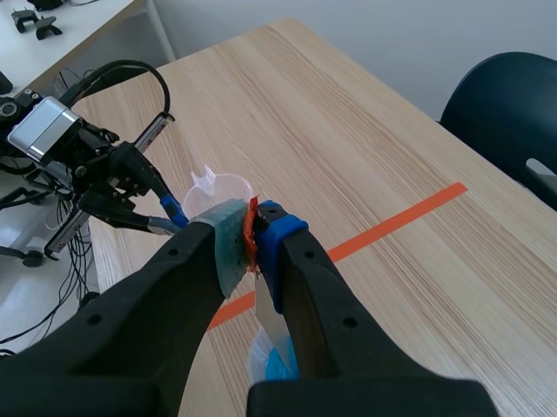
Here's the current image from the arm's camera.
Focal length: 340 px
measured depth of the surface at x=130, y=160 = 0.294 meters.
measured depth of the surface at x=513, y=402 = 0.338 meters.
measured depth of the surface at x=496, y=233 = 0.445 meters.
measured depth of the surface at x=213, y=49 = 0.845 meters.
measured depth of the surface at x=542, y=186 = 0.558 meters.
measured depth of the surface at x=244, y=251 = 0.121 meters.
